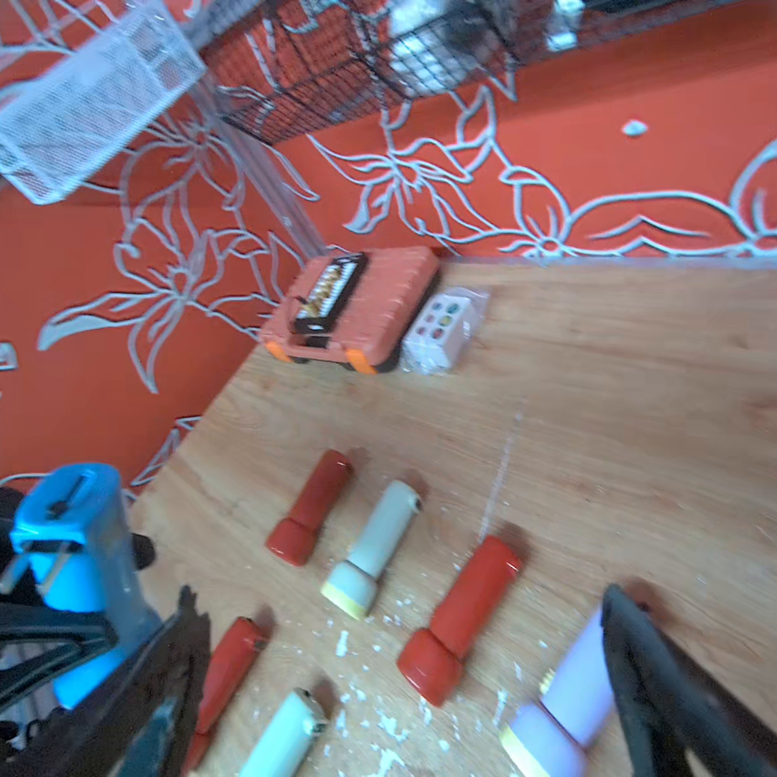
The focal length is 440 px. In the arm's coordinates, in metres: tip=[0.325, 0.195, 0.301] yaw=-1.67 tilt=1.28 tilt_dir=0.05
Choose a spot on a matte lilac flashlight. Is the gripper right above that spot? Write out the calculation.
Matte lilac flashlight: at (552, 730)
Going straight down, the gripper lands at: (605, 772)
Gap right in the picture: about -0.021 m
Gap up in the picture: about 0.016 m
Picture right, in the arm's axes = (cos(yaw), sin(yaw)) = (cos(-1.67), sin(-1.67)) = (-0.099, -0.995)
Picture up, in the arm's axes = (-sin(yaw), cos(yaw)) = (0.995, -0.099)
Move = gap right * picture right + gap up * picture up = -0.021 * (-0.099, -0.995) + 0.016 * (0.995, -0.099) = (0.018, 0.019) m
New position = tip + move = (0.325, 0.195) + (0.018, 0.019) = (0.343, 0.214) m
Length of the move = sqrt(0.018^2 + 0.019^2) = 0.026 m
Lined up (within 0.02 m)? 0.026 >= 0.02, so no
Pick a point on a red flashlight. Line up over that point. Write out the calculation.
Red flashlight: at (436, 651)
Going straight down, the gripper lands at: (605, 772)
Gap right in the picture: about -0.098 m
Gap up in the picture: about 0.065 m
Picture right, in the arm's axes = (cos(yaw), sin(yaw)) = (cos(-1.67), sin(-1.67)) = (-0.099, -0.995)
Picture up, in the arm's axes = (-sin(yaw), cos(yaw)) = (0.995, -0.099)
Move = gap right * picture right + gap up * picture up = -0.098 * (-0.099, -0.995) + 0.065 * (0.995, -0.099) = (0.074, 0.091) m
New position = tip + move = (0.325, 0.195) + (0.074, 0.091) = (0.399, 0.286) m
Length of the move = sqrt(0.074^2 + 0.091^2) = 0.117 m
Lined up to begin with (within 0.02 m)? 0.117 >= 0.02, so no
